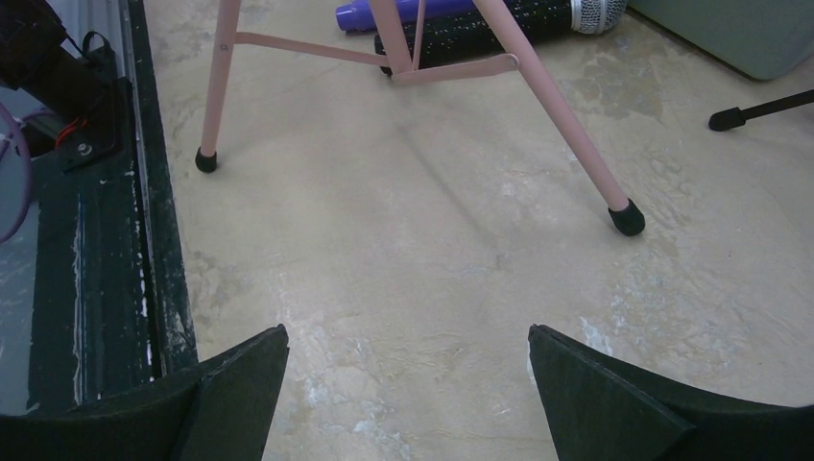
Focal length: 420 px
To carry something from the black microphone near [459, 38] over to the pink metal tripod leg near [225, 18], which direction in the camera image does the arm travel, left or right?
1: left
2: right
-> 1
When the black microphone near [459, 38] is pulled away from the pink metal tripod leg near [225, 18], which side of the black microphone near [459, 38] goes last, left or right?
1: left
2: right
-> 1
